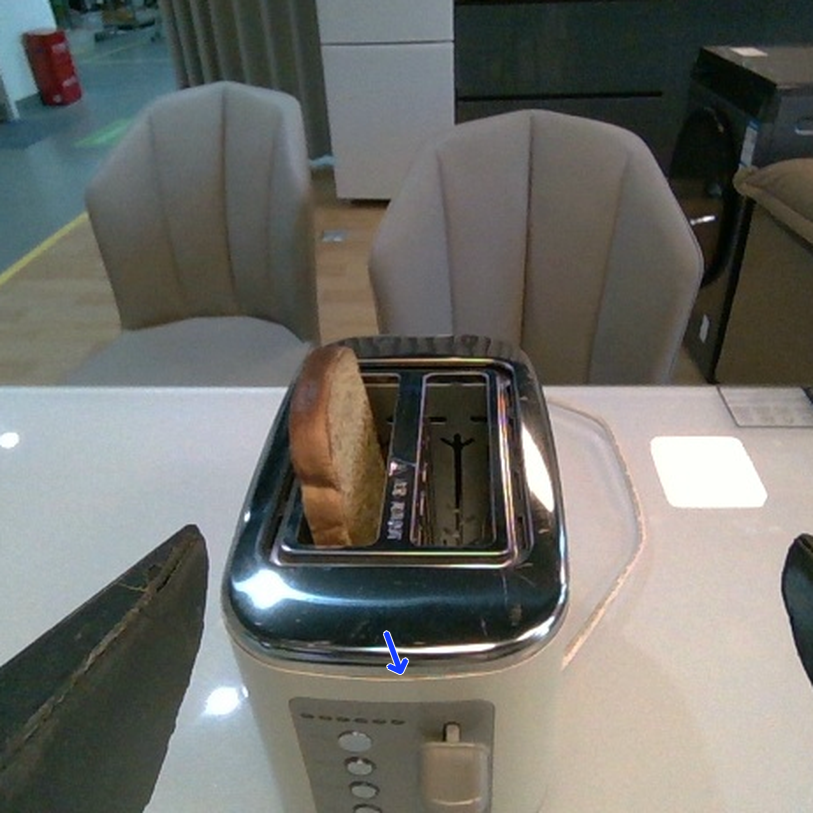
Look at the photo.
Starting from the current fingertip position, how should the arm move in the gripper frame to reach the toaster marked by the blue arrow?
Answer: left by 2.2 centimetres; down by 15.7 centimetres; forward by 10.5 centimetres
